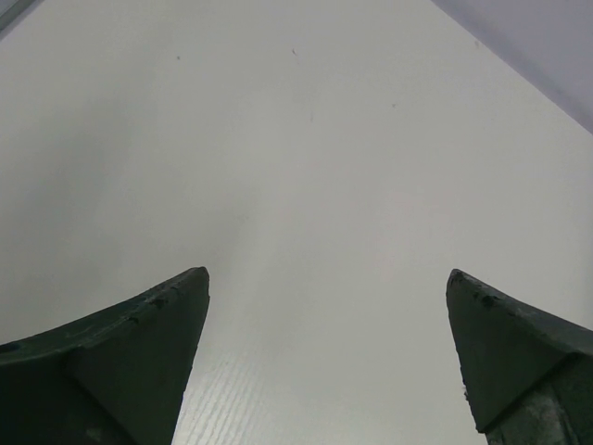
**Question:** how far apart the spot at pixel (44, 356) and the spot at pixel (313, 351)
In metres, please. Just the number.
**Answer:** 0.298

**Question:** How far back from the lens is the spot at pixel (56, 383) (metres)? Just the number.
**Answer:** 0.071

**Question:** The spot at pixel (72, 316) is how far from the camera (metres)? Just the number.
**Answer:** 0.294

**Question:** Can you tell how far the spot at pixel (313, 351) is from the camera (metres)? Just the number.
**Answer:** 0.349

**Question:** What's the extra depth of the spot at pixel (237, 88) beyond the spot at pixel (44, 356) (metres)? Just the number.
**Answer:** 0.322

**Question:** whether the spot at pixel (83, 415) is farther from the viewer than the spot at pixel (520, 153)
Answer yes or no.
**Answer:** No.

**Question:** Estimate the distance that separates the spot at pixel (237, 88) and the spot at pixel (72, 316). In metres, please. Just the number.
**Answer:** 0.242

